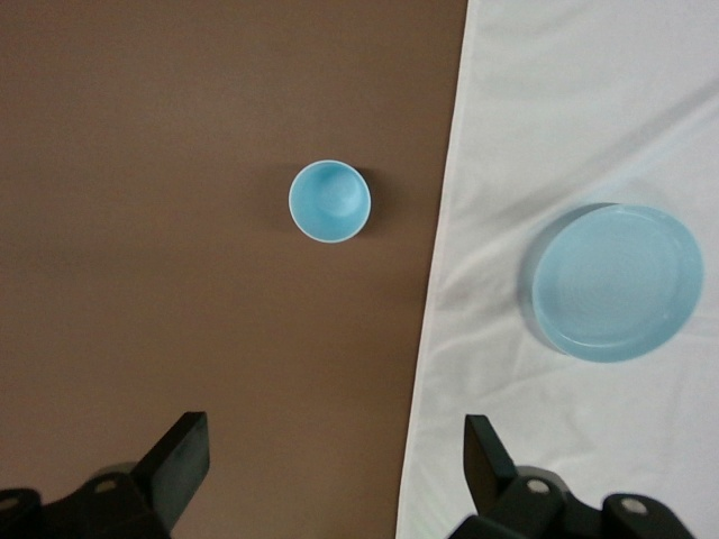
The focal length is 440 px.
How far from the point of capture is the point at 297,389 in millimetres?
557

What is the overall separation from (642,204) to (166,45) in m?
0.541

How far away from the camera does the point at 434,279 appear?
1.671 feet

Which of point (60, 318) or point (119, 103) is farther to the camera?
point (60, 318)

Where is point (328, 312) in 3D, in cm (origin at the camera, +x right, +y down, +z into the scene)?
(-4.2, 4.6, 52.7)

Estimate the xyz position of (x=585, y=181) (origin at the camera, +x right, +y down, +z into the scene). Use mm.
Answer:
(243, -102, 472)

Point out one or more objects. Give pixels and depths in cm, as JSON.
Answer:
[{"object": "blue plate", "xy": [615, 281], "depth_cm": 49.6}]

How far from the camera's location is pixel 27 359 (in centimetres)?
56.4

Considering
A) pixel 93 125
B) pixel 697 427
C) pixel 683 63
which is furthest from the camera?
pixel 697 427

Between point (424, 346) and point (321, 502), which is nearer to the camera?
point (424, 346)

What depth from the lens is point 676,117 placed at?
1.479 feet

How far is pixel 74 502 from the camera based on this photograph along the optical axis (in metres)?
0.101

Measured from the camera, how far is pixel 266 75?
46.0 cm

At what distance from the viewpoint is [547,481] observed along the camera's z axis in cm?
10.8

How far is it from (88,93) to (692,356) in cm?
76.0

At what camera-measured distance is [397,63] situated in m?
0.450

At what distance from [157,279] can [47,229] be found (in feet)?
0.464

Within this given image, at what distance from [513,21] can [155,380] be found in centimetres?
59.0
